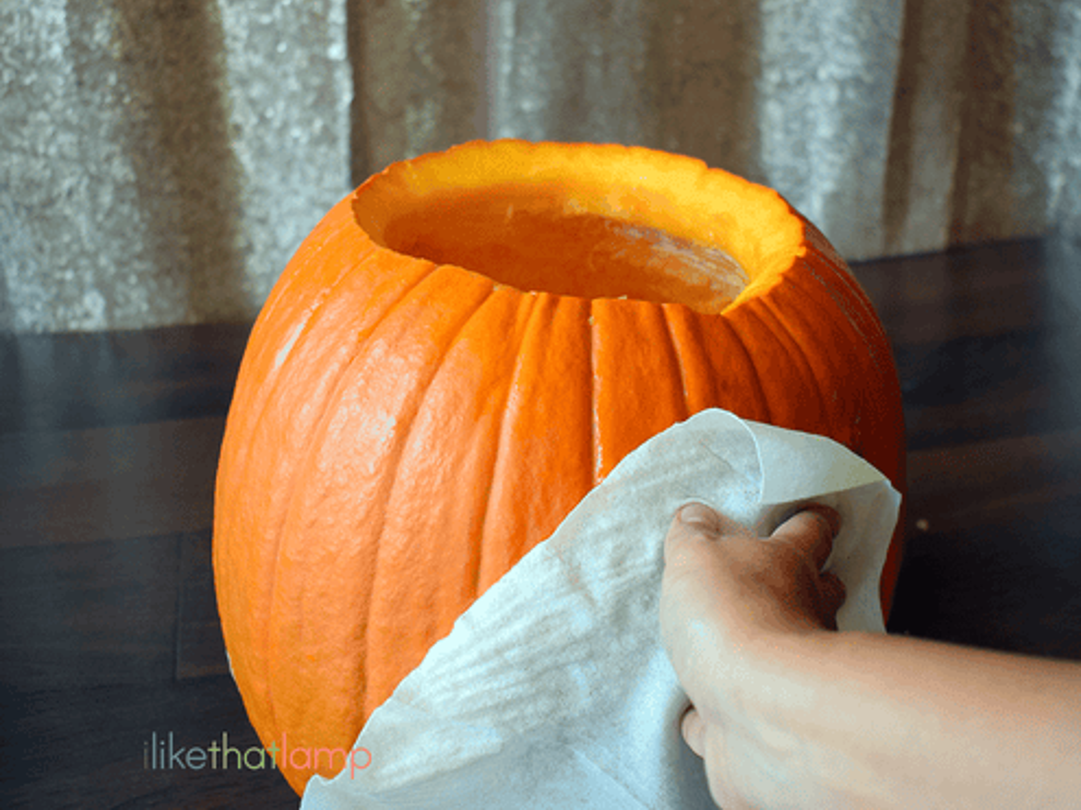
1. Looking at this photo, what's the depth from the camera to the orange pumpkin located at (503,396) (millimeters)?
582
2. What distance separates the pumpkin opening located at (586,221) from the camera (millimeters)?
739
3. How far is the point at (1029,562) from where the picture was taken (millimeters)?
882
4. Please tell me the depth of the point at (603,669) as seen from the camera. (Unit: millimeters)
566
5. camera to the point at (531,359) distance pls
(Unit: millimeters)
584
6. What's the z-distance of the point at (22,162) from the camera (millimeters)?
1007
